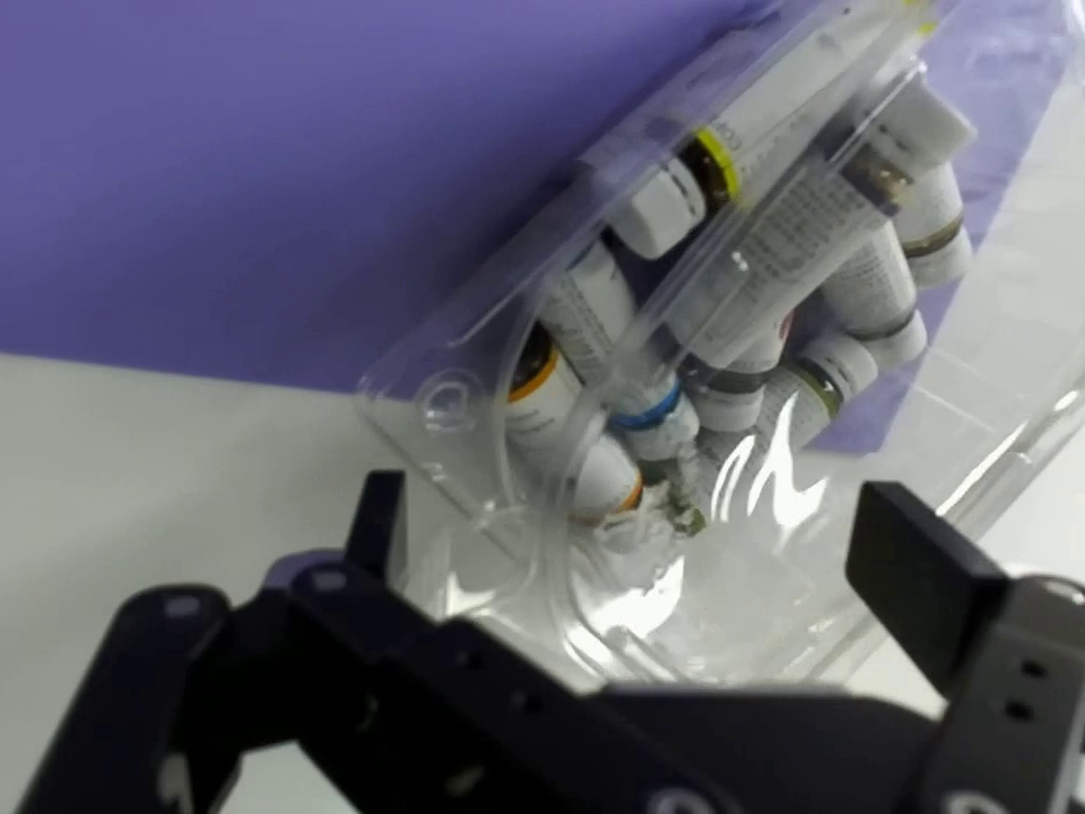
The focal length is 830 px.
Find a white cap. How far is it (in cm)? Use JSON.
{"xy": [661, 213], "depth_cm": 17.4}
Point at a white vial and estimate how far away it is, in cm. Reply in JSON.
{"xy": [867, 292], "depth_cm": 24.0}
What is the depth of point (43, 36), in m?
0.16
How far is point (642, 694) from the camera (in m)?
0.10
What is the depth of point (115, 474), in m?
0.21
